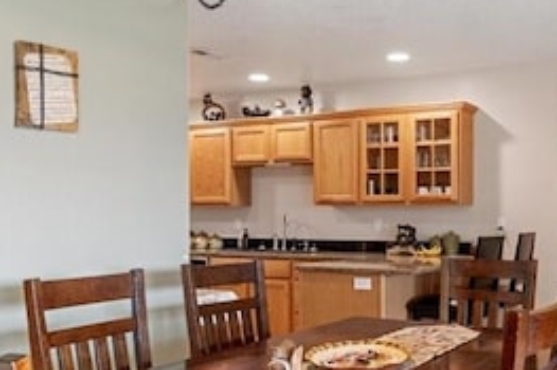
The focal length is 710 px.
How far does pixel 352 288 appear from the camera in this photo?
16.2ft

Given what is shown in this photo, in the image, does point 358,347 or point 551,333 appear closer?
point 551,333

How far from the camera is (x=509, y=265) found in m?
2.77

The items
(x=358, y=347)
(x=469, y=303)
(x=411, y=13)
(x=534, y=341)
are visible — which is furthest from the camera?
(x=411, y=13)

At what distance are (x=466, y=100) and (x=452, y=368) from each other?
154 inches

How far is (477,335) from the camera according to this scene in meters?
2.52

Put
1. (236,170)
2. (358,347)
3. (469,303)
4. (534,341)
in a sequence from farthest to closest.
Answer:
1. (236,170)
2. (469,303)
3. (358,347)
4. (534,341)

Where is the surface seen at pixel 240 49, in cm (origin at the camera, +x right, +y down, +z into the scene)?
(-25, -94, 511)

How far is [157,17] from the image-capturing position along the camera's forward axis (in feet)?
10.6

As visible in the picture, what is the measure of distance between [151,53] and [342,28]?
1.62 meters

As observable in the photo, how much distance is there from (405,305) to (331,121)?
70.8 inches

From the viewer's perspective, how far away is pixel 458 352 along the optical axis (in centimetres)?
226

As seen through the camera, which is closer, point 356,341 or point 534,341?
point 534,341

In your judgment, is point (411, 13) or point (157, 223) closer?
point (157, 223)

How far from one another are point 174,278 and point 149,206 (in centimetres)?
35

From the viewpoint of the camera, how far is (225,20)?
171 inches

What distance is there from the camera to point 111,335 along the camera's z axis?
2.19 metres

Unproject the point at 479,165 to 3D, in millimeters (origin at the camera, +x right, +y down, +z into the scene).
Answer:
(1615, -150, 5568)

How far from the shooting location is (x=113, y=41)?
3.03 meters

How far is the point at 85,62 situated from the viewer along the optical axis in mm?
2904

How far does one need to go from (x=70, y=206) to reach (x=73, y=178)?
0.35 ft

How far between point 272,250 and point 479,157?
2.09 meters

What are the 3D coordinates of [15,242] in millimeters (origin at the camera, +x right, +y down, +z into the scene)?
(-920, 209, 2612)
